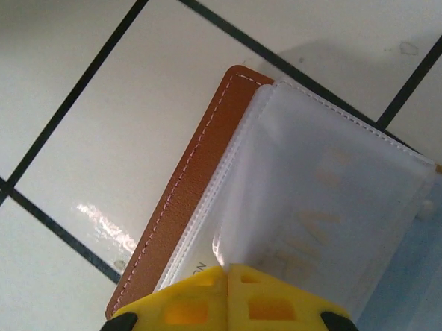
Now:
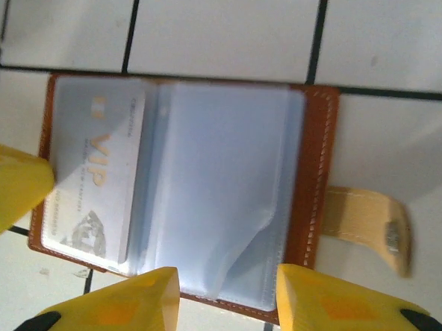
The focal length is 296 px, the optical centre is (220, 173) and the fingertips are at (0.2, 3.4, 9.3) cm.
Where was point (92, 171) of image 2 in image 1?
[284, 257]
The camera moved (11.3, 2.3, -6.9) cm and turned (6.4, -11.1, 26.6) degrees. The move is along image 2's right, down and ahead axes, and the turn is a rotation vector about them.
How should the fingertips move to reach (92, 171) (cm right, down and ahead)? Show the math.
Same point in image 1: (284, 257)
Lens distortion: small
Corrected for the turn = (284, 257) rotated by (-6.4, 11.1, -26.6) degrees = (392, 244)
Disparity in x = 392 - 92 = 300 px
Pixels from centre = 392 - 220 = 172 px
Depth = (focal length * move right - pixels from centre * move ahead) / disparity = (296 * 11.3 - 172 * (-6.9)) / 300 = (3344.8 - (-1186.8)) / 300 = 4531.6 / 300 = 15.1 cm
Right of the camera = (x - centre x) * depth / focal length = (92 - 220) * 15.1 / 296 = -6.5 cm
Down from the camera = (y - centre y) * depth / focal length = (171 - 173) * 15.1 / 296 = -0.1 cm
From the fingertips = (right, down, depth) - fingertips = (-6.5, -0.1, 15.1) - (0.2, 3.4, 9.3) = (-6.7, -3.5, 5.8) cm
If I closed now, would that point be between the fingertips? no
